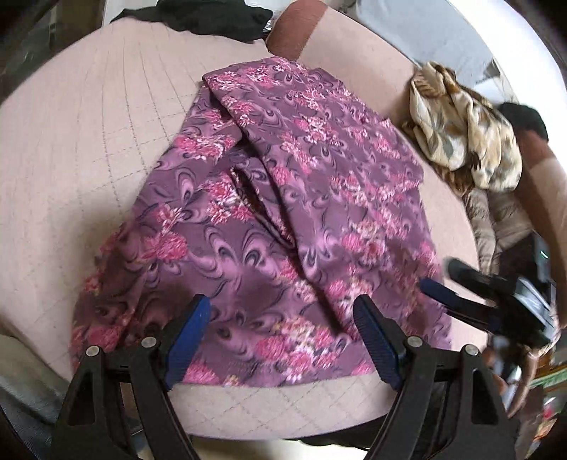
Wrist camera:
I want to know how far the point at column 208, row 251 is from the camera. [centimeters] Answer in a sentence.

It's roughly 16.6 cm from the lens.

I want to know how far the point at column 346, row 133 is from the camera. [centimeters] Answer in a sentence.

It's about 32.9 cm away.

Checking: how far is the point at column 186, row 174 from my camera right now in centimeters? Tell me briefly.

16.6 cm from the camera.

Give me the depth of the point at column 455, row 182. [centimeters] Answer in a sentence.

The point at column 455, row 182 sits about 54.1 cm away.

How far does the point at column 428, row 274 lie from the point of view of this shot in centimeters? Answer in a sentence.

It's roughly 27.7 cm from the lens.

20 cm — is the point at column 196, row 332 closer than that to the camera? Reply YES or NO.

YES

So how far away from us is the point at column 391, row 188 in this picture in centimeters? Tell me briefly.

Estimated at 32.0 cm.

